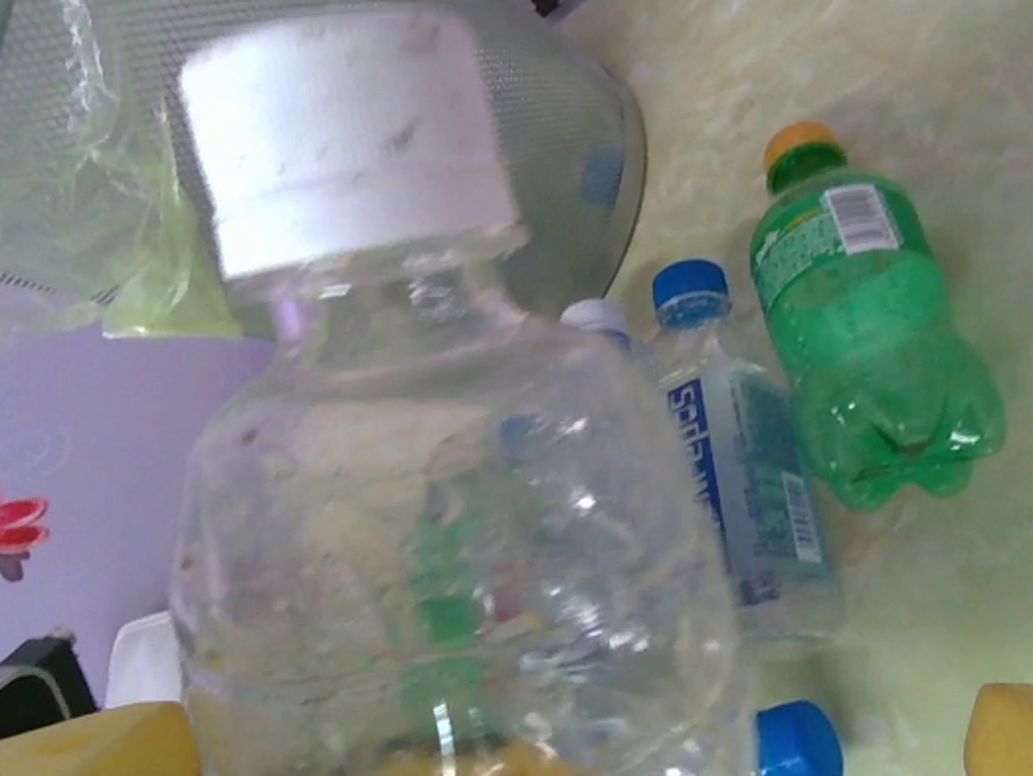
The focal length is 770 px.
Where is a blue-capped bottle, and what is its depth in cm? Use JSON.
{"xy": [733, 414], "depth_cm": 27.7}
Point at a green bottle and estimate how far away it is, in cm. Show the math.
Location: (897, 400)
Edges: (778, 350), (942, 280)
Size in the image = sqrt((942 - 778)**2 + (350 - 280)**2) = 178 px
Real size ~ 5.6 cm
Distance from the camera = focal length * real size / size in the image = 770 * 5.6 / 178 = 24.2 cm
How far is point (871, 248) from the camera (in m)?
0.250
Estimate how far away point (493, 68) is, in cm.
34.7
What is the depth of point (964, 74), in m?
0.294
